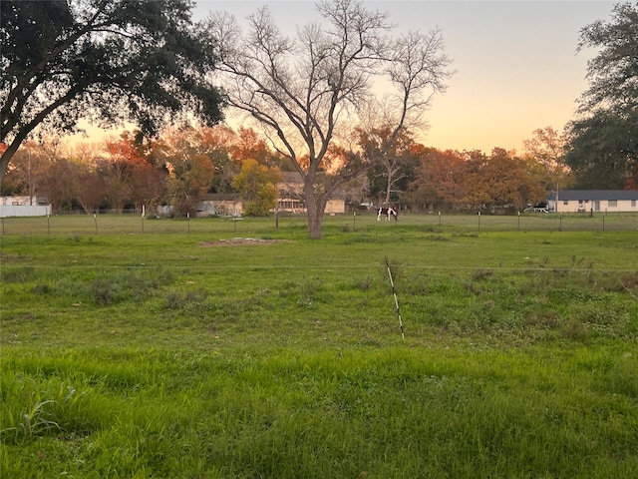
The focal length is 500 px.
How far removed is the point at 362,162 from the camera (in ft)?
110

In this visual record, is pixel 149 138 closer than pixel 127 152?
Yes

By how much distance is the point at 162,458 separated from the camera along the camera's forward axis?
303 cm

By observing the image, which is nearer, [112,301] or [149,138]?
[112,301]

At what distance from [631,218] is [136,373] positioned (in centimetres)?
6217

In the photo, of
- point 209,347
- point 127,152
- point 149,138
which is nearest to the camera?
point 209,347

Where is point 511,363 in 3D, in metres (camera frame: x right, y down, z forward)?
(1.95, 1.26, 5.05)

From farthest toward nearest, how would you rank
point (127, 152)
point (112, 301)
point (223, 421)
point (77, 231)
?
point (127, 152), point (77, 231), point (112, 301), point (223, 421)

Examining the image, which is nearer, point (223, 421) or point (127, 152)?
point (223, 421)

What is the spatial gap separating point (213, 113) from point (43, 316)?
1112 cm

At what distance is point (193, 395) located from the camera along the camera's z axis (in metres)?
4.00

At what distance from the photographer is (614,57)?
23297 millimetres

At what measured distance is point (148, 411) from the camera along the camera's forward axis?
3568 mm

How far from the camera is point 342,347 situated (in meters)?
6.09

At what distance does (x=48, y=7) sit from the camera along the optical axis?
13.7 meters

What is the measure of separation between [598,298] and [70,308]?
31.1 ft

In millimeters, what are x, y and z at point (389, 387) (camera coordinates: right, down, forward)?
(601, 1267, 4270)

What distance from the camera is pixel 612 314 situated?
7551 millimetres

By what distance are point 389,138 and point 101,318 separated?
24791 mm

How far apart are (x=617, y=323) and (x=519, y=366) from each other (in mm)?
3195

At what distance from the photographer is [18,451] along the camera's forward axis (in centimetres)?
299

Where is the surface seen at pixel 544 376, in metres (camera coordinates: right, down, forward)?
(2.07, 1.26, 4.58)

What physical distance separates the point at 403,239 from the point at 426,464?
23307mm
